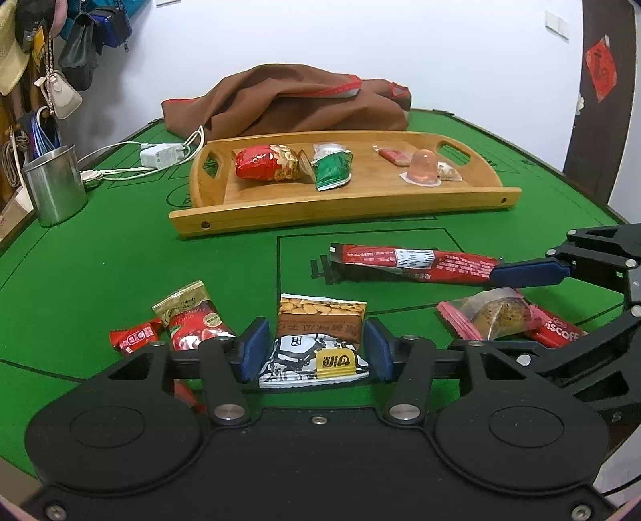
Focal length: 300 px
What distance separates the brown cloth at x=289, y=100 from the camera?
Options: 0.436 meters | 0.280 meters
0.436 meters
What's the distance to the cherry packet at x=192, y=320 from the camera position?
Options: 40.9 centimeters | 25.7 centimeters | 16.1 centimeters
16.1 centimeters
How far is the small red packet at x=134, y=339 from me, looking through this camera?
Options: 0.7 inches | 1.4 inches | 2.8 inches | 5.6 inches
5.6 inches
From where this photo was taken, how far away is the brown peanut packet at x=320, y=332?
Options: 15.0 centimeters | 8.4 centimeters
15.0 centimeters
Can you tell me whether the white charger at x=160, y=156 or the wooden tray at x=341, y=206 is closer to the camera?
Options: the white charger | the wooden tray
the wooden tray
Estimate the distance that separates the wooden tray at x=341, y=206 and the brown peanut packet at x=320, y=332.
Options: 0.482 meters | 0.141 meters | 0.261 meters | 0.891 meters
0.141 meters
